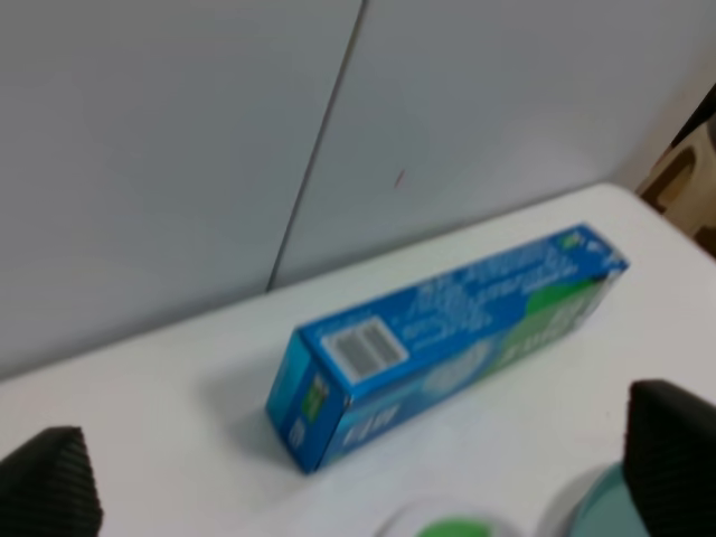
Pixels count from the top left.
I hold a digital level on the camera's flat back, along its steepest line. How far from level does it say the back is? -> 49°
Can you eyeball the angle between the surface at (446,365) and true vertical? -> 3°
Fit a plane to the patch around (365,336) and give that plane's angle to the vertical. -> 89°
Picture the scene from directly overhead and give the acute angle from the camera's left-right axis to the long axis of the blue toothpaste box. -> 38°
